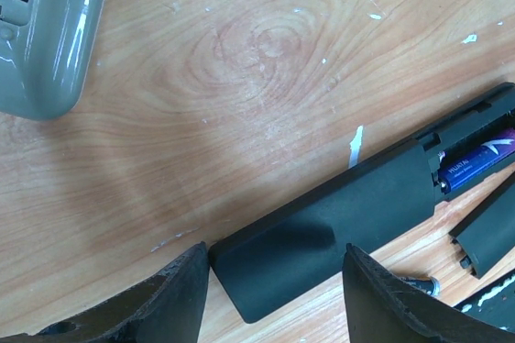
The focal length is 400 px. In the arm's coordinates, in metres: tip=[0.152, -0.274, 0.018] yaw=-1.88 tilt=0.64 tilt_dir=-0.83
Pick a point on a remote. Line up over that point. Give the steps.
Remote: pixel (323, 222)
Where the gripper would land: (273, 252)
Gap right in the picture ≈ 0.021 m
Gap up in the picture ≈ 0.010 m
Picture right, in the arm's axes = (cos(yaw), sin(yaw)) = (cos(-1.88), sin(-1.88)) = (-0.304, -0.953)
Picture up, in the arm's axes = (-sin(yaw), cos(yaw)) = (0.953, -0.304)
Move = gap right * picture right + gap up * picture up = 0.021 * (-0.304, -0.953) + 0.010 * (0.953, -0.304) = (0.003, -0.023) m
New position = tip + move = (0.152, -0.274) + (0.003, -0.023) = (0.155, -0.297) m
Length of the move = sqrt(0.003^2 + (-0.023)^2) = 0.023 m
Lined up before moving (within 0.02 m)? 0.023 >= 0.02, so no
